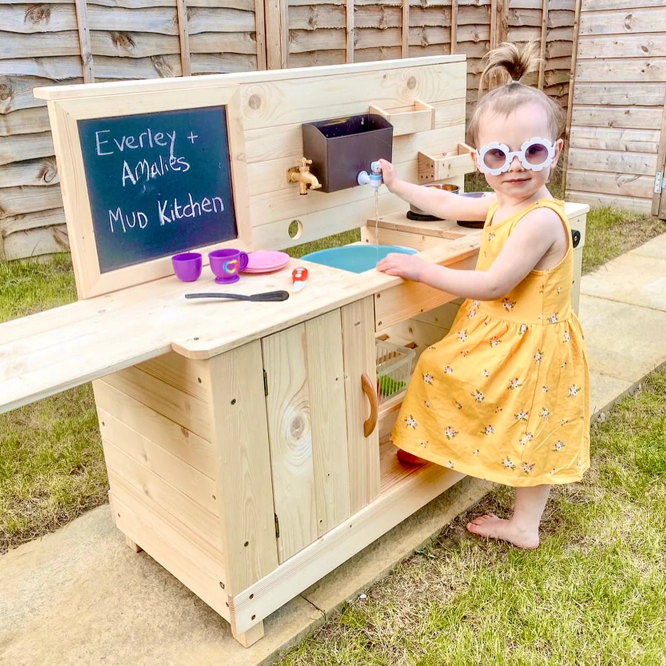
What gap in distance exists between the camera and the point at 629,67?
18.4 ft

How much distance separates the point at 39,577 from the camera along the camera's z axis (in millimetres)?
1978

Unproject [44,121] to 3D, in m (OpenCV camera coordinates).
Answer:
(-1.73, -1.26, 4.27)

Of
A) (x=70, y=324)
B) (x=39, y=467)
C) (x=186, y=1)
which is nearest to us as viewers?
(x=70, y=324)

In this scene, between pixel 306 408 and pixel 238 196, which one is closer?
pixel 306 408

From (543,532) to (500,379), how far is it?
1.80 ft

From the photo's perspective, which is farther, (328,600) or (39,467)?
(39,467)

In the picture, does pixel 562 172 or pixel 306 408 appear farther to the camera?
pixel 562 172

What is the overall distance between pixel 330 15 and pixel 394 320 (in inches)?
158

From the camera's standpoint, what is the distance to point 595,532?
2.08 meters

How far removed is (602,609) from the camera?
1.79m

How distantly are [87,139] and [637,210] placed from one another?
512 centimetres

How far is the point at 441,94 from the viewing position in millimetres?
2650

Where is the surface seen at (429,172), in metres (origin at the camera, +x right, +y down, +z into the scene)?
(0.35, -0.58, 2.57)

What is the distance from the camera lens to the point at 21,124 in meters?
4.20

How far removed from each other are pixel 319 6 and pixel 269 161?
3533mm

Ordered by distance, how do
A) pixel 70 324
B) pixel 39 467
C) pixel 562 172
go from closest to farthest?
pixel 70 324 < pixel 39 467 < pixel 562 172

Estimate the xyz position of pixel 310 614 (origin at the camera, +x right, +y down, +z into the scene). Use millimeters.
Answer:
(-57, 711, 1804)

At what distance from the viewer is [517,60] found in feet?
6.56

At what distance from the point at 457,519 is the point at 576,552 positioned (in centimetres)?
35

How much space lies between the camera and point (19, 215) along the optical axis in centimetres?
437

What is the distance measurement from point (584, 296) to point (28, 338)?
3248 mm

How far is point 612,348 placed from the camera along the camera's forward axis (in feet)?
10.9
